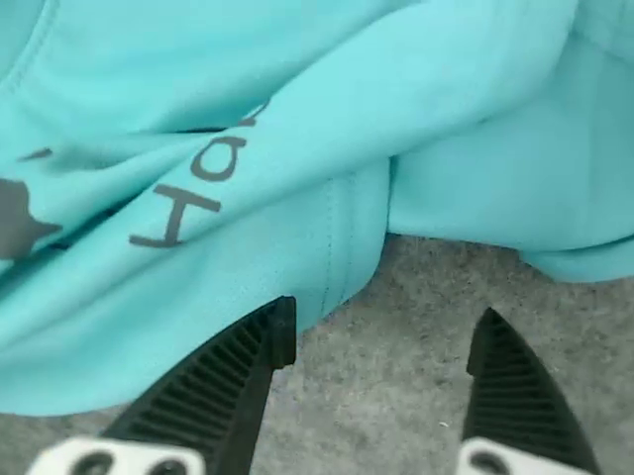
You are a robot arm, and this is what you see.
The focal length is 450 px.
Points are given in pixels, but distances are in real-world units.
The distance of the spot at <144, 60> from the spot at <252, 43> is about 3.2cm.
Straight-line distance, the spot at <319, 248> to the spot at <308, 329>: 3.3cm.
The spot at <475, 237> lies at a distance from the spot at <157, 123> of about 9.9cm.
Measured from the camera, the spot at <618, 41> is 12.7cm away.
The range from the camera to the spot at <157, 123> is 12.9cm.
